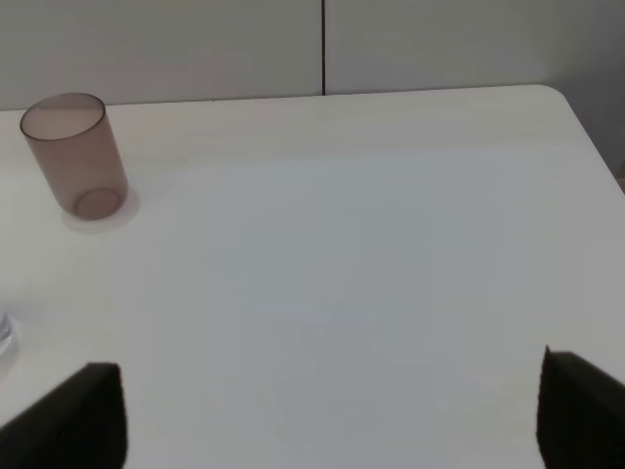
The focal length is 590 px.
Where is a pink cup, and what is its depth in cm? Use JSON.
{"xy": [74, 155], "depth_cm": 50.3}
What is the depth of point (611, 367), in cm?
43.2
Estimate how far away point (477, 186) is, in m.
0.571
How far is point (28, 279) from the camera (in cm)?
49.9
